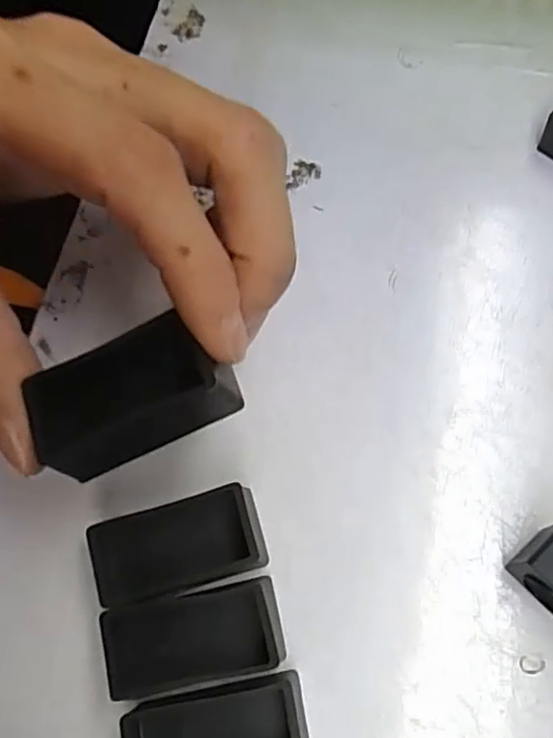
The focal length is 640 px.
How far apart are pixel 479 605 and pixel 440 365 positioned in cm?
7.1

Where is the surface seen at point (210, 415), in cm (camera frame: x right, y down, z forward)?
(-1.4, 1.1, 14.4)

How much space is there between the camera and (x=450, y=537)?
0.574 ft

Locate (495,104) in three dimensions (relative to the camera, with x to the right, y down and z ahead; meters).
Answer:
(0.077, -0.091, 0.219)

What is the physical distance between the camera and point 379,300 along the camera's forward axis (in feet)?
0.66

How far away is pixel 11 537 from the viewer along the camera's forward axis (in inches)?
7.46

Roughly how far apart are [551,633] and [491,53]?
19.7 cm

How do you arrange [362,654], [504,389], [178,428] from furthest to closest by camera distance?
[504,389] > [362,654] > [178,428]

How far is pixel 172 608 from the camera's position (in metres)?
0.16

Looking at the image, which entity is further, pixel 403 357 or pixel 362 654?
pixel 403 357

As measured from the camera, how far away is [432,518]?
0.582ft

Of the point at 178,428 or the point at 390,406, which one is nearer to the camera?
the point at 178,428

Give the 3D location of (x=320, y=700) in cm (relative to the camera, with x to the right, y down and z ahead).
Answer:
(1.2, 8.8, 16.4)

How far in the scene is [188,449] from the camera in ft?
0.61

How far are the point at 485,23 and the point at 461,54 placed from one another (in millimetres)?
18

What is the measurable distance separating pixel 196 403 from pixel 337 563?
0.230ft

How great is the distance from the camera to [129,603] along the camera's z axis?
16.2 cm

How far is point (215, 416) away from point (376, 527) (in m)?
0.06

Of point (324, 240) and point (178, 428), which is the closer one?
point (178, 428)

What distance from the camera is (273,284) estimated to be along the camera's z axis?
146 millimetres

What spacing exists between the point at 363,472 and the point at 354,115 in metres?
0.12

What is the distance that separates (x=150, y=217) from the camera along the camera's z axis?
0.12 metres

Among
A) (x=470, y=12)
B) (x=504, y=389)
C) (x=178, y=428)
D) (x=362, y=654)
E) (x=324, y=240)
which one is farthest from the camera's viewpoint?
(x=470, y=12)
